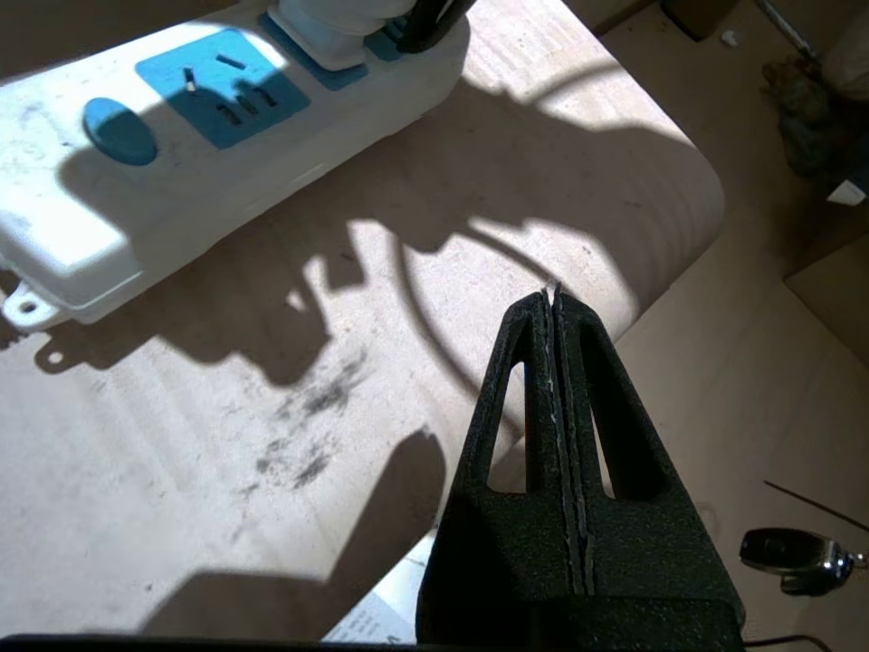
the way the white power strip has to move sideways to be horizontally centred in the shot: right.
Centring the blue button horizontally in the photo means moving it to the right.
